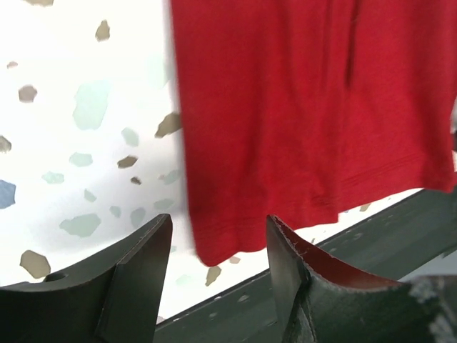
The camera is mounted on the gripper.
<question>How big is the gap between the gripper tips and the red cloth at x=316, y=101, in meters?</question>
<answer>Something like 0.099 m.</answer>
